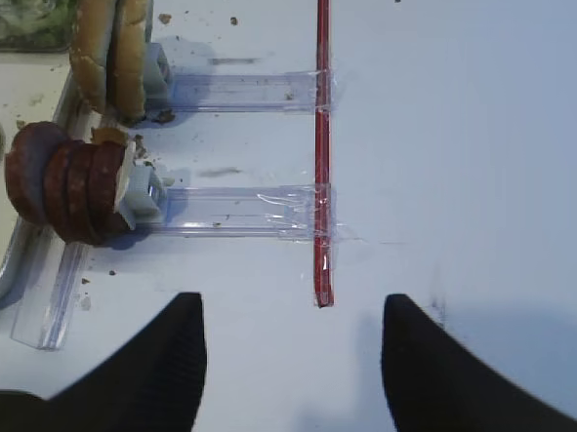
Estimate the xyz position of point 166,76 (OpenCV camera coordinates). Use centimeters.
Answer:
(-9.5, -10.9, 36.9)

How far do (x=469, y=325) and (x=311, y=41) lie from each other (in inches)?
10.26

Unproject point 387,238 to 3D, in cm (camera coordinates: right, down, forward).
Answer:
(6.6, 1.5, 31.8)

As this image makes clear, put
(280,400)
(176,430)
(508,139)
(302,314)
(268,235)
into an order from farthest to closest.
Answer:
(508,139), (268,235), (302,314), (280,400), (176,430)

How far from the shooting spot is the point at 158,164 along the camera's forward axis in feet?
1.16

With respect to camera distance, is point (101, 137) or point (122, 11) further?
point (101, 137)

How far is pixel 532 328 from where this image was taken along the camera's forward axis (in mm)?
288

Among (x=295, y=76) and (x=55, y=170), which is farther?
(x=295, y=76)

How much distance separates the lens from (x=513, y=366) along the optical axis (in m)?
0.28

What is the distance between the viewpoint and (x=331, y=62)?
393mm

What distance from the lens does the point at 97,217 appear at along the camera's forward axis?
0.942 feet

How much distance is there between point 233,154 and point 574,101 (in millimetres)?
264

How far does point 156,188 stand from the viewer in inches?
12.25

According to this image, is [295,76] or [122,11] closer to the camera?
[122,11]

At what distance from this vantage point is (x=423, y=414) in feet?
0.29

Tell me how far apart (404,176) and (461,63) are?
122 millimetres

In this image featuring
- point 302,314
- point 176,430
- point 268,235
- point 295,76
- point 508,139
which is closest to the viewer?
point 176,430

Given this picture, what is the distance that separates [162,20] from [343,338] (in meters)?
0.32

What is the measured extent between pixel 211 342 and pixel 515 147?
0.25m

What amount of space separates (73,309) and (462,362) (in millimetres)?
279

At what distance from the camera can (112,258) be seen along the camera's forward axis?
32.1 cm

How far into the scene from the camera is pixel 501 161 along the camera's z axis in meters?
0.34

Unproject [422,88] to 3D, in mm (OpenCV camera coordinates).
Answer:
(107, -102, 376)
